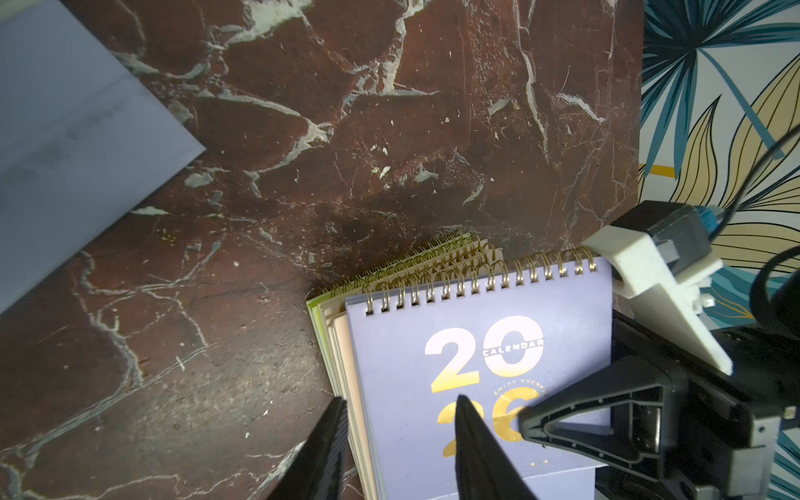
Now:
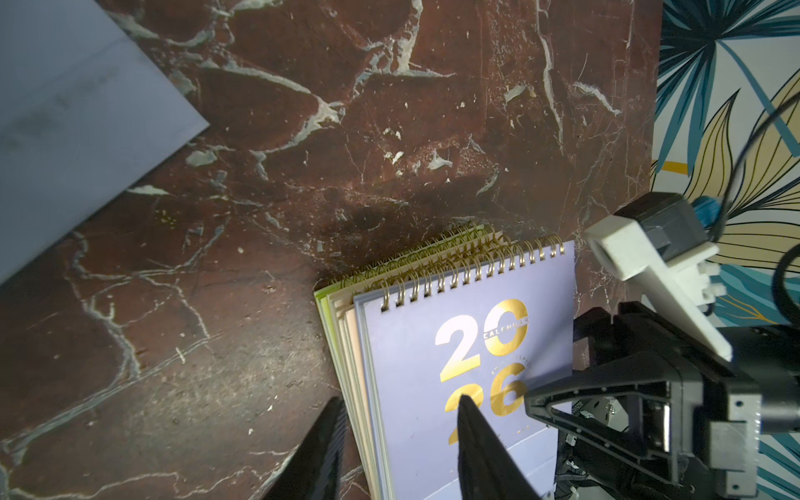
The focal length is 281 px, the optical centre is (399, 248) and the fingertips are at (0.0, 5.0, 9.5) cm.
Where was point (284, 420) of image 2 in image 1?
[279, 424]
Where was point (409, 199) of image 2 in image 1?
[397, 210]
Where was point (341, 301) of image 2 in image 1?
[331, 309]
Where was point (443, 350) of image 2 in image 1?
[435, 360]
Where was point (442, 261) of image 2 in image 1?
[428, 270]
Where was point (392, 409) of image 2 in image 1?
[380, 412]
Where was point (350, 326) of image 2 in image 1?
[339, 333]
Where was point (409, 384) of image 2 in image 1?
[398, 390]
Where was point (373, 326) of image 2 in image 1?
[358, 330]
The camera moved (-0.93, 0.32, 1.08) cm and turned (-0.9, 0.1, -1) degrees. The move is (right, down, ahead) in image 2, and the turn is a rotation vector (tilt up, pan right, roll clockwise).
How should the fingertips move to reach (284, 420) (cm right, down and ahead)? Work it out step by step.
In image 1: (279, 424)
Lens distortion: small
With the camera's turn undone = (279, 424) rotated by (0.9, -0.1, 1) degrees = (277, 416)
Parallax in x = 277 - 284 = -7 px, too small to triangulate
Depth by eye ≈ 18.0 cm
Right of the camera ≈ -7.4 cm
Down from the camera ≈ 10.3 cm
From the fingertips = (right, down, depth) - fingertips = (-7.4, 10.3, 18.0) - (0.0, 5.0, 9.5) = (-7.4, 5.3, 8.5) cm
Is that point where the fingertips would close? no
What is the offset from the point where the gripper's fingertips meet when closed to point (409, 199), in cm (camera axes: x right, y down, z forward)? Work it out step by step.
In image 1: (397, 210)
Lens distortion: small
With the camera's turn undone = (397, 210) rotated by (0.9, -0.1, 1) degrees = (397, 205)
Parallax in x = 397 - 409 = -12 px
Pixels from centre = 397 - 399 = -2 px
Depth = (focal length * move right - pixels from centre * move ahead) / parallax = (281 * (-0.93) - (-2) * 1.08) / (-12) = (-261.33 - (-2.16)) / (-12) = -259.17 / (-12) = 21.6 cm
Right of the camera ≈ 0.8 cm
Down from the camera ≈ -3.6 cm
From the fingertips = (right, down, depth) - fingertips = (0.8, -3.6, 21.6) - (0.0, 5.0, 9.5) = (0.8, -8.6, 12.1) cm
Is that point where the fingertips would close? no
